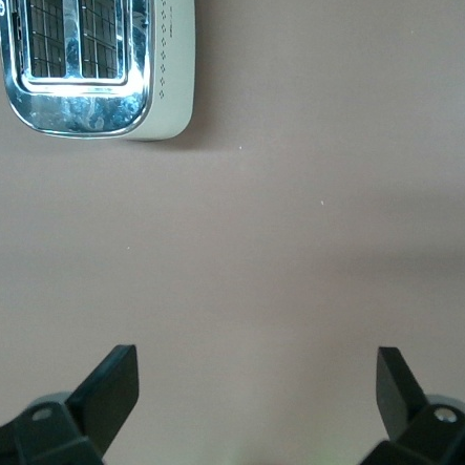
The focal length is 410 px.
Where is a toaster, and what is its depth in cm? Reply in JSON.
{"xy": [98, 34], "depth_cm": 43.3}
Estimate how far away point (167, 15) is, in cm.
44.3
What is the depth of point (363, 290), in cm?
59.8
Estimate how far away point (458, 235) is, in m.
0.58
